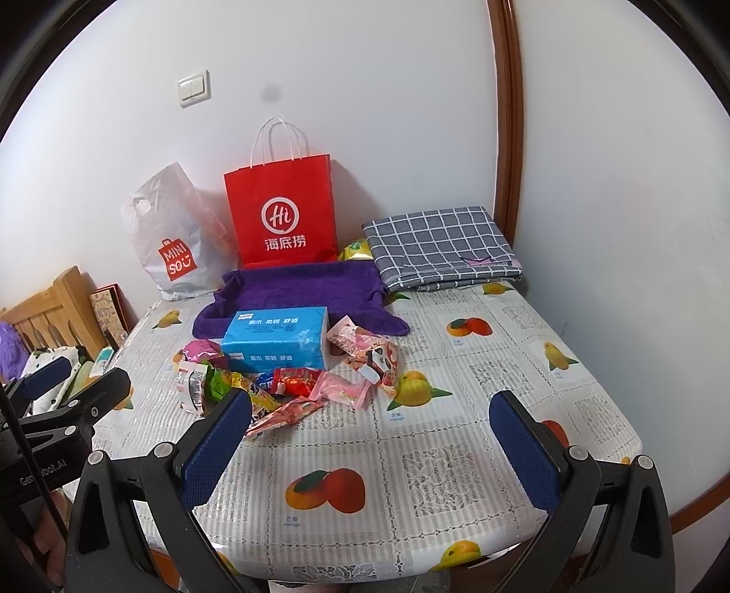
viewer distance to the spot at pixel column 461, row 205 ... 705 millimeters.
the spot at pixel column 430, row 416 z distance from camera ... 314 millimeters.
camera-to-spot at pixel column 289, row 496 distance ... 234 millimeters.
the spot at pixel column 129, row 327 depth value ... 736 millimeters.
closer to camera (the spot at pixel column 533, row 149 vs the spot at pixel column 253, row 369) ... The spot at pixel column 253, row 369.
